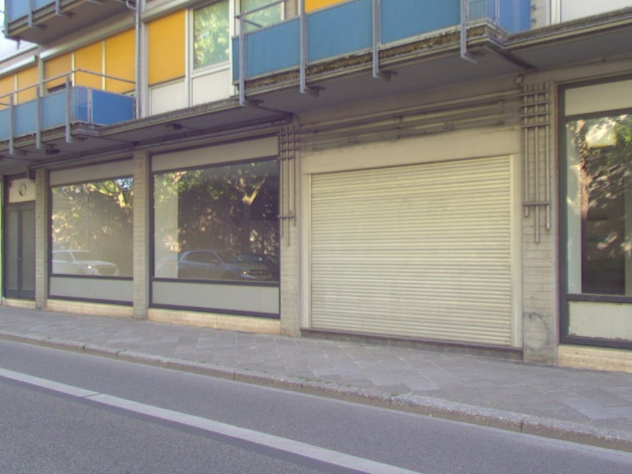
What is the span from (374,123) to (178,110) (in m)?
4.57

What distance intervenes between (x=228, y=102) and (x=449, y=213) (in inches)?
151

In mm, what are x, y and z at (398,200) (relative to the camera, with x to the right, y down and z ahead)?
(1180, -507, 9474)

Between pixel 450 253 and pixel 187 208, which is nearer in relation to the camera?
pixel 450 253

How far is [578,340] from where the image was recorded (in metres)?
7.94

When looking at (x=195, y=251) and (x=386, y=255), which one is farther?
(x=195, y=251)

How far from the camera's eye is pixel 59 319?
13.7 m

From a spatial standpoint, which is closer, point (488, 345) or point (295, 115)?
point (488, 345)

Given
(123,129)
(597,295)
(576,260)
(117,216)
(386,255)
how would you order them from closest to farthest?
(597,295) < (576,260) < (386,255) < (123,129) < (117,216)

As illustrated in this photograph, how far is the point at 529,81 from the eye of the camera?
27.0 ft

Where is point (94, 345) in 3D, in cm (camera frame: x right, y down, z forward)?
(-358, 171, 1017)

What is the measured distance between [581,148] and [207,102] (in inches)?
255

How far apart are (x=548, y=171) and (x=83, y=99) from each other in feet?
27.8

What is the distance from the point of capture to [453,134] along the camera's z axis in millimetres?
8915

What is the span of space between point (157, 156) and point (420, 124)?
229 inches

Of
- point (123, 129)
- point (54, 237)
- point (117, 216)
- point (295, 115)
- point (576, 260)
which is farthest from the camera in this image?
point (117, 216)

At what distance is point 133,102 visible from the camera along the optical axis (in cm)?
1305

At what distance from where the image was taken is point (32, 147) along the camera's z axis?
13.1m

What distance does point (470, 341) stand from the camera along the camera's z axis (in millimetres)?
8729

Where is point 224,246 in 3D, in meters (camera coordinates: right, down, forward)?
(-2.91, 0.29, 20.15)

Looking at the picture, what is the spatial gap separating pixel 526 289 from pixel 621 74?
2.66 m

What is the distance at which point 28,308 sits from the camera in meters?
15.7

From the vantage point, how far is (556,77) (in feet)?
26.3
